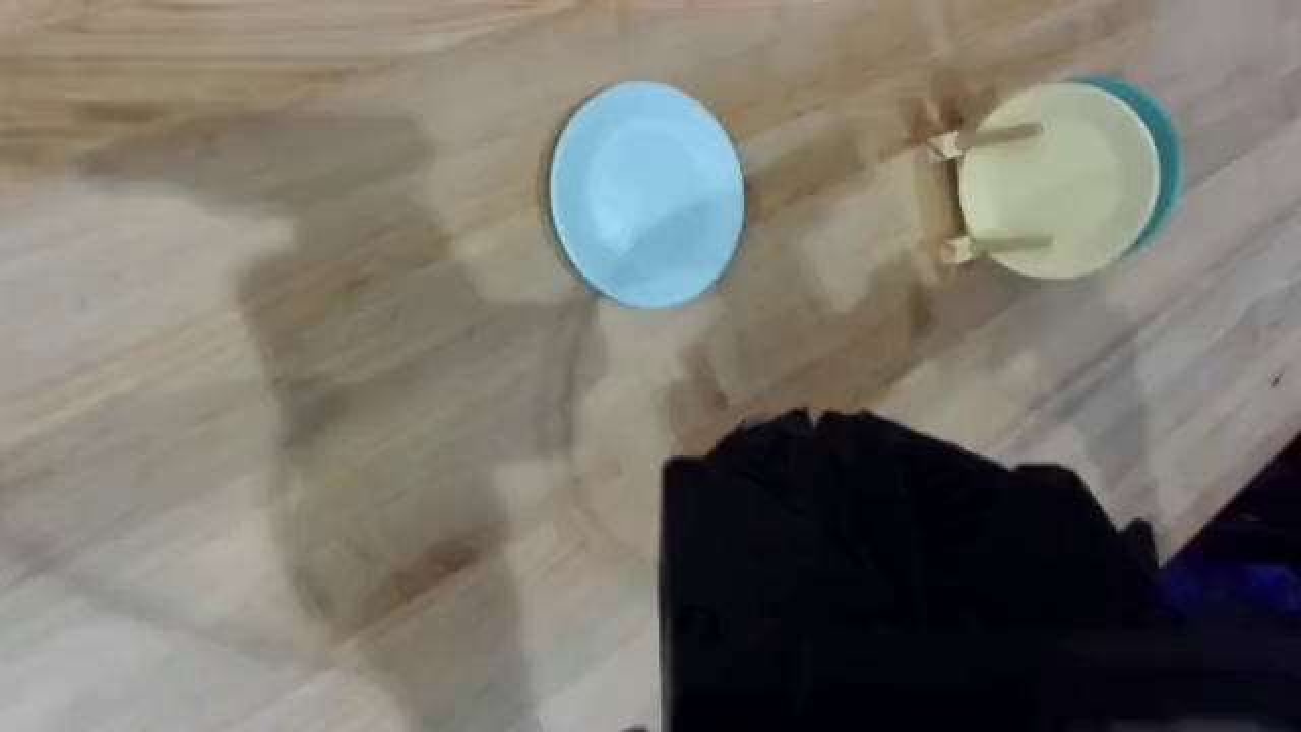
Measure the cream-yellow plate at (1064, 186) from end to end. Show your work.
Real span: about 11.3 cm
Edge pixels: (1060, 84), (1060, 277)
Apparent span = 277 - 84 = 193 px
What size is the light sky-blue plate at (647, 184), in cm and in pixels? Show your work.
Real span: about 11.5 cm
Edge pixels: (646, 84), (646, 308)
Apparent span = 308 - 84 = 224 px
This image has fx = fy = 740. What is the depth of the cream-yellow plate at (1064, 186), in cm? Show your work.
Depth = focal length * real span / apparent span = 740 * 11.3 / 193 = 43.3 cm
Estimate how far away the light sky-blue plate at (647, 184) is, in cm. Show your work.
Depth = focal length * real span / apparent span = 740 * 11.5 / 224 = 38.0 cm
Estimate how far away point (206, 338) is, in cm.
30.9
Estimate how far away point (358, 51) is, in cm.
32.6
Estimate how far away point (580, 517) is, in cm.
39.8
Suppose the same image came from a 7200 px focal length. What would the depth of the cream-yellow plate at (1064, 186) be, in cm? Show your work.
Depth = focal length * real span / apparent span = 7200 * 11.3 / 193 = 421.6 cm
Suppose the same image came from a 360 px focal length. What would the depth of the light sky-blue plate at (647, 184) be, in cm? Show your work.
Depth = focal length * real span / apparent span = 360 * 11.5 / 224 = 18.5 cm
